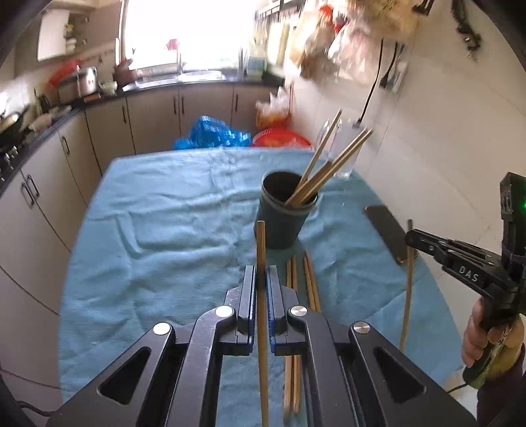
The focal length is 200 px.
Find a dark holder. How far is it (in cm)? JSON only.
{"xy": [283, 221], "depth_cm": 27.5}
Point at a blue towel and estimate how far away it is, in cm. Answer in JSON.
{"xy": [165, 240], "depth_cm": 30.0}
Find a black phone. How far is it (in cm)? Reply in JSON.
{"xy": [382, 220], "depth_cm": 40.9}
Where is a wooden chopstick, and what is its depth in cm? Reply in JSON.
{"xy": [260, 226], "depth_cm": 14.5}
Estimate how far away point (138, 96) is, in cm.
95.1
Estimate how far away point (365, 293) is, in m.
0.283
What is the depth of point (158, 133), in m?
1.193
